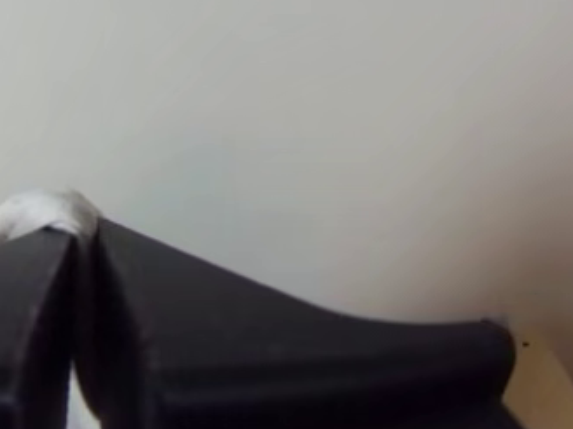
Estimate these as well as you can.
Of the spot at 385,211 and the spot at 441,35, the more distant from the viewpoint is the spot at 385,211.
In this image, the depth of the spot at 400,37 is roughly 43.0 centimeters.
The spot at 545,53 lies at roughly 47.3 centimeters from the camera.
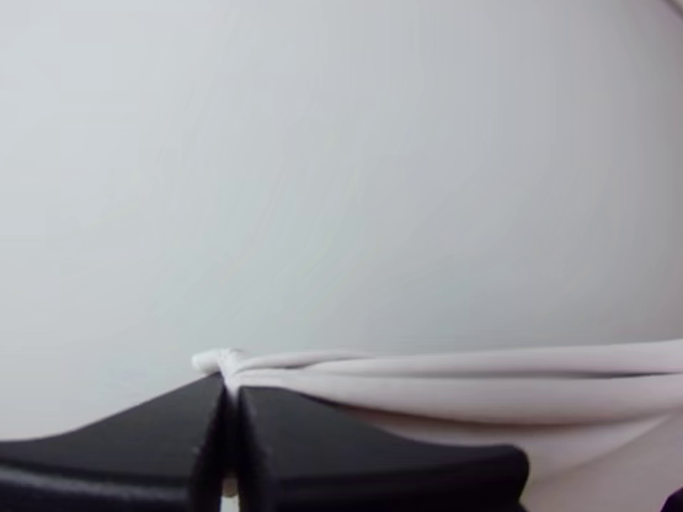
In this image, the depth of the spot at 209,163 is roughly 33.7 centimeters.
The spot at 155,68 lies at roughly 32.2 centimeters from the camera.
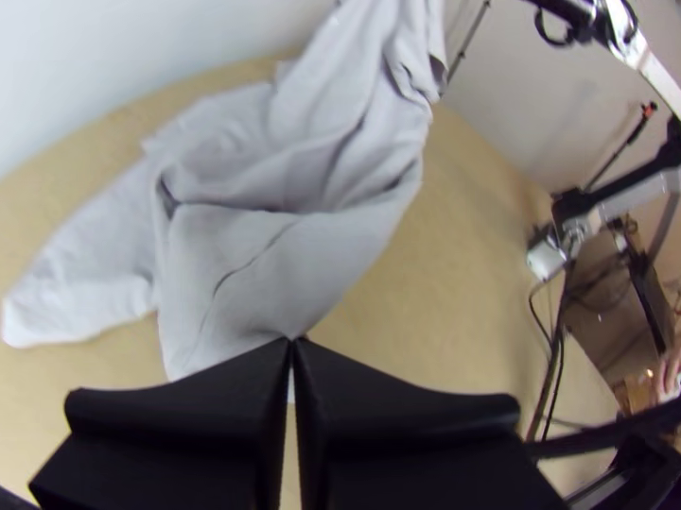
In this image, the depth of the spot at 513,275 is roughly 46.9 centimeters.
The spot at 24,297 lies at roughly 21.4 centimeters from the camera.
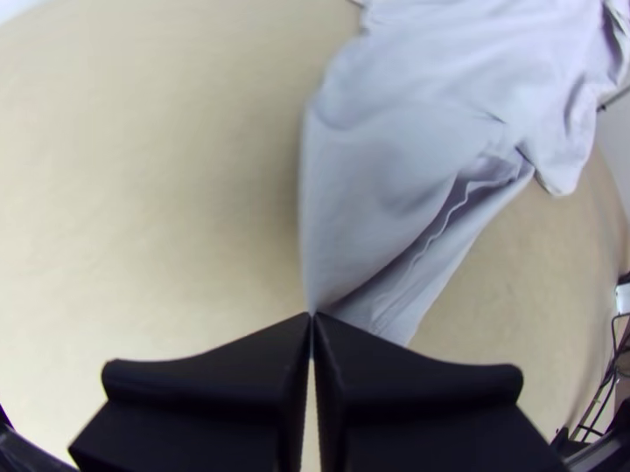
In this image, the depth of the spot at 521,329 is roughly 22.6 centimeters.
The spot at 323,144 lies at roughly 21.0 centimeters from the camera.
